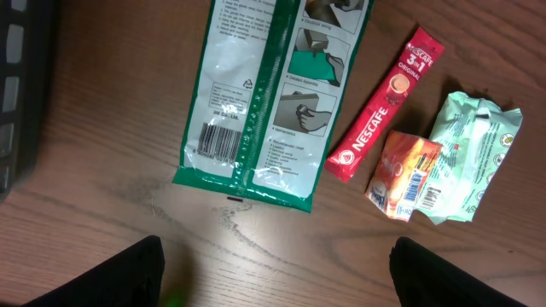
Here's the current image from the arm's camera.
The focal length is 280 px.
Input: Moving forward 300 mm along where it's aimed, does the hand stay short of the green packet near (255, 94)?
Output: no
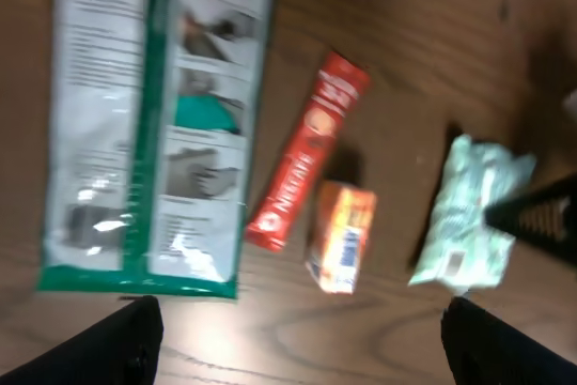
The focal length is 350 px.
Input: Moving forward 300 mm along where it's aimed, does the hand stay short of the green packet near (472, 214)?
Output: no
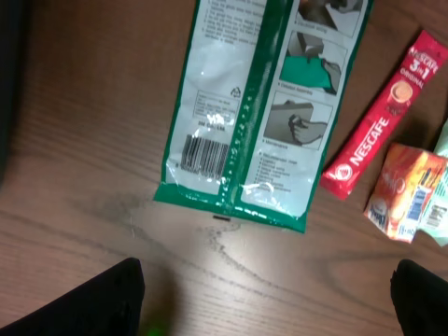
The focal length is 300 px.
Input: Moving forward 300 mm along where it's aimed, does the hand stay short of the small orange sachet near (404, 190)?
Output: no
